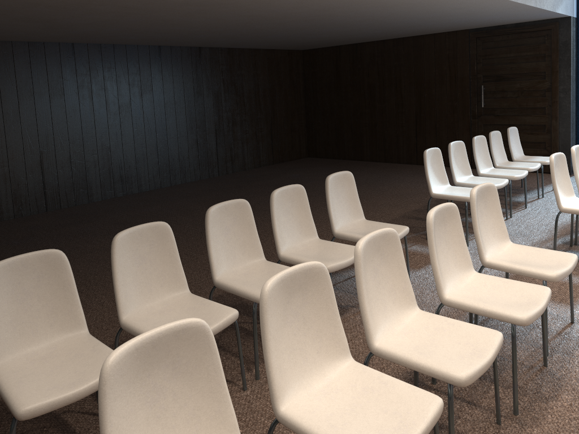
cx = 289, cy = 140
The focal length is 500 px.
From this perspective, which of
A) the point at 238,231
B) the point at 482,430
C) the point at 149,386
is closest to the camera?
the point at 149,386

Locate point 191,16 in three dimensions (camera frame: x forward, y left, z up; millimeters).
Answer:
(5536, 1096, 1391)

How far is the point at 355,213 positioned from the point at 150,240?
6.19 ft

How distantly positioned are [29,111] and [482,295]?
6584 millimetres

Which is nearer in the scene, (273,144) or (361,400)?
(361,400)

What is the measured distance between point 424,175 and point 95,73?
5.62m

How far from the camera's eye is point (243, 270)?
3.14 metres

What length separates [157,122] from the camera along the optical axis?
8.56m

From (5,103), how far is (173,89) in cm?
272

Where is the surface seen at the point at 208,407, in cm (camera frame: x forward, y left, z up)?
(155, 25, -84)

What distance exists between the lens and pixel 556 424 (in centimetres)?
226

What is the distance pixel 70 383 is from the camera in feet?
6.53

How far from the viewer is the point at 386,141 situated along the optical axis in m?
10.00

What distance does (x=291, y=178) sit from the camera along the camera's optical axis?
29.2 feet

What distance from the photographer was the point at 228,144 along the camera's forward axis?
383 inches

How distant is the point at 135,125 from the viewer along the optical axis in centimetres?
826

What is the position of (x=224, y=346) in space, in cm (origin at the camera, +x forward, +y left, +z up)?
(312, 41, -130)

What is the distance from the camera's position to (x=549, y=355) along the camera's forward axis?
2.82 m

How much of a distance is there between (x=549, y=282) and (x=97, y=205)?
6143 millimetres

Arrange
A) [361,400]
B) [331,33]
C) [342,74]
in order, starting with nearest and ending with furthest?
[361,400], [331,33], [342,74]

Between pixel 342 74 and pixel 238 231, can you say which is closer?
pixel 238 231

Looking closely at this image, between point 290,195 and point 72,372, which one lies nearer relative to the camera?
point 72,372

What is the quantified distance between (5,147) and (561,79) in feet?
27.1
